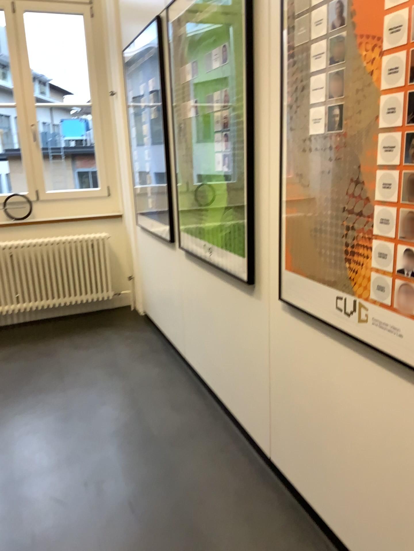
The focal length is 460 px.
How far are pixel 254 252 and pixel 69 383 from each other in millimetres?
1733

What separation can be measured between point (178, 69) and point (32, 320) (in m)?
2.60

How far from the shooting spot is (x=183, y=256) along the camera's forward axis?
2.67m

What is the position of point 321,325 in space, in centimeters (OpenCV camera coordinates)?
(37, 18, 147)

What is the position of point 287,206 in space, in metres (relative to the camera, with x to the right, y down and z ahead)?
(0.27, -0.21, 1.55)

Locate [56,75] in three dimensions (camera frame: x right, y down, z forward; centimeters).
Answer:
(-126, -164, 386)

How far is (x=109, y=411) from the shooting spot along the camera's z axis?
101 inches

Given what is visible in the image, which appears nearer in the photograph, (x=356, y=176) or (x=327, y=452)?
(x=356, y=176)

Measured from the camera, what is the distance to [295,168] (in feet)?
4.88

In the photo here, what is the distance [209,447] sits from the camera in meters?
2.21

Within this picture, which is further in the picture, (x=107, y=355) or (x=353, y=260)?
(x=107, y=355)

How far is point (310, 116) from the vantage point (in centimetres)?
137

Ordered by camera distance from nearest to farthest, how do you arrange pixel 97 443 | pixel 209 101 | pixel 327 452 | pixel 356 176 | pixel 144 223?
pixel 356 176
pixel 327 452
pixel 209 101
pixel 97 443
pixel 144 223

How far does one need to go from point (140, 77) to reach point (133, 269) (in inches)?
61.4

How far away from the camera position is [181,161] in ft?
8.13

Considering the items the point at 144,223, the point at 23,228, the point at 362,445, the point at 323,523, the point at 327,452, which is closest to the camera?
the point at 362,445

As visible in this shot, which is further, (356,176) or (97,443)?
(97,443)

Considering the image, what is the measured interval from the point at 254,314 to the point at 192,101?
1.09 metres

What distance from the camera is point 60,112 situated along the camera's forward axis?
395cm

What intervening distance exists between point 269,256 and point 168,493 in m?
1.09

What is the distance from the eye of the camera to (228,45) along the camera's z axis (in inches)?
73.8

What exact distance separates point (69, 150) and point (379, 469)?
3613 millimetres

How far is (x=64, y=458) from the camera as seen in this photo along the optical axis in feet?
7.17
